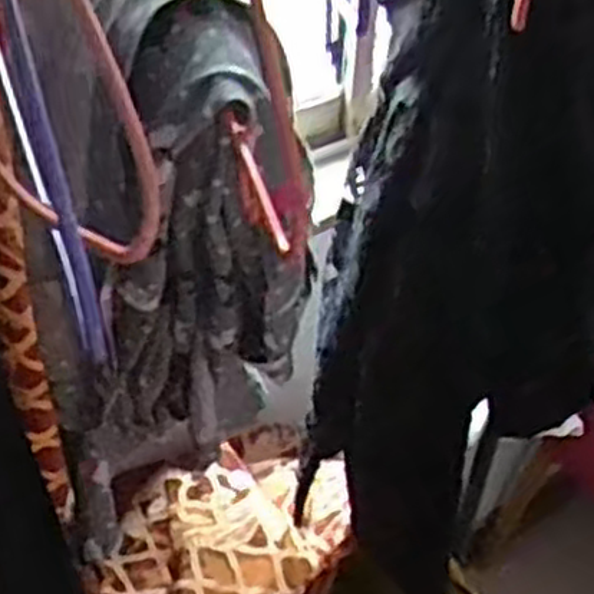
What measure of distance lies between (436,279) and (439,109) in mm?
120

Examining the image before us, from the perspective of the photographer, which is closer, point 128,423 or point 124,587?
point 128,423

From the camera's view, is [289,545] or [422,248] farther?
[289,545]

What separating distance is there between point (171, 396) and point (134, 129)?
351 mm

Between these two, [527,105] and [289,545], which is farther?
[289,545]

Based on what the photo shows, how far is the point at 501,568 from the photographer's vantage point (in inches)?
65.64

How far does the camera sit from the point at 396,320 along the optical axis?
2.198 ft

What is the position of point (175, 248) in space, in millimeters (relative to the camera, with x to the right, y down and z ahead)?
(-60, -24, 504)

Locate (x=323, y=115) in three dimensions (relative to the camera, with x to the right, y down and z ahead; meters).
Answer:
(0.032, -0.218, 1.230)

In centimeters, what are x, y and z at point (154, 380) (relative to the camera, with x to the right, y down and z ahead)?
(-8.4, 4.9, 60.2)

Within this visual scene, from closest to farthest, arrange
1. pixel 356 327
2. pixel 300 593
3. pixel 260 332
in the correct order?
pixel 260 332 → pixel 356 327 → pixel 300 593

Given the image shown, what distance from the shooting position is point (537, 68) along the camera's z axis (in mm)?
601

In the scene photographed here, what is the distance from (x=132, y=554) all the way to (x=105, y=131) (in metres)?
0.607

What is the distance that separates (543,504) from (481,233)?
102.9 cm

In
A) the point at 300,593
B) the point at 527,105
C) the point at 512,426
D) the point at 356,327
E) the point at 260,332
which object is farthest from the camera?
the point at 300,593

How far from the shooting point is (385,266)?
2.156 feet

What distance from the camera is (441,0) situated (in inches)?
21.84

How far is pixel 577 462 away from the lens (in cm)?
148.9

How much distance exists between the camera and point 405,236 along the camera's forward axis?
641mm

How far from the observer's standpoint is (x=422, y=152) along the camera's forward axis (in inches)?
23.96

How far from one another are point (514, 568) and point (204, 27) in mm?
1391

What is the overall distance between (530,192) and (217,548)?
18.53 inches

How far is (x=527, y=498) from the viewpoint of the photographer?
160.5 cm
